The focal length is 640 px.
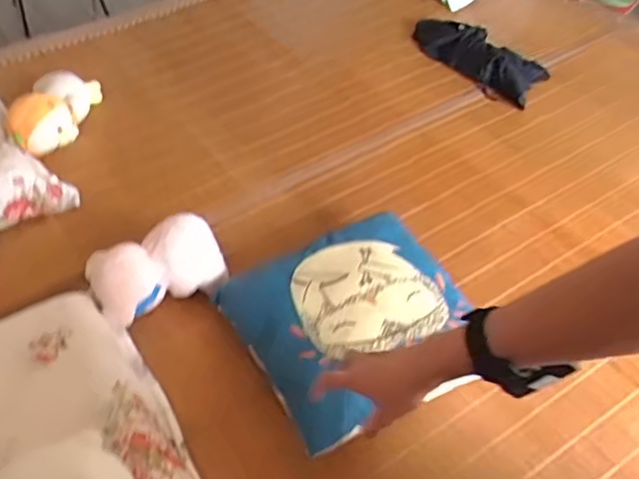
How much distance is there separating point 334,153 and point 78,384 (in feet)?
2.380

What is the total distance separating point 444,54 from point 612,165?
46.0cm

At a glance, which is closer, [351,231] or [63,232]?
[351,231]

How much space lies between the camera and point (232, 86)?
1.532 m

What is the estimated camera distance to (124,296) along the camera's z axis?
1.036m

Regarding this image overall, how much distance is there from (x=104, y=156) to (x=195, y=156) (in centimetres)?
19.8

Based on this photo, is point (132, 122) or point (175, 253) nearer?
point (175, 253)

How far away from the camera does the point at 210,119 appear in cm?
145.4

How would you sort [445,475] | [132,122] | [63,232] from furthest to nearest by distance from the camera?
[132,122]
[63,232]
[445,475]

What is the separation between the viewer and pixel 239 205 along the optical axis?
1.286 metres

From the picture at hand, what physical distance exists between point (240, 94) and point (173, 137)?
233mm

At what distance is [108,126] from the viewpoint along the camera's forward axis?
4.637 feet

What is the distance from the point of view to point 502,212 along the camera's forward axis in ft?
4.072

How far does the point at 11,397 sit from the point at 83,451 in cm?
21.7

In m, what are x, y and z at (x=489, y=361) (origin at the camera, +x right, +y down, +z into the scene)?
(0.141, 0.103, 0.565)

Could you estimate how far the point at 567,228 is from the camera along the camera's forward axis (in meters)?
1.218

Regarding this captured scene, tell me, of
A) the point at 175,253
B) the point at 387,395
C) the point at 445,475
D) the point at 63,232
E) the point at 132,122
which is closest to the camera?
the point at 387,395

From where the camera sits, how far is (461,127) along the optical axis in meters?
1.408

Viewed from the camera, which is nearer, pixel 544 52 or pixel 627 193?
pixel 627 193

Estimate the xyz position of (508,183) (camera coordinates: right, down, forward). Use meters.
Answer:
(0.361, -0.110, 1.292)

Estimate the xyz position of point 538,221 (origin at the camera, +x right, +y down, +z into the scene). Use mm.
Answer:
(395, -34, 1226)

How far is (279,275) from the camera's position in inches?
41.00

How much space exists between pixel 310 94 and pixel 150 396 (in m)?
0.843
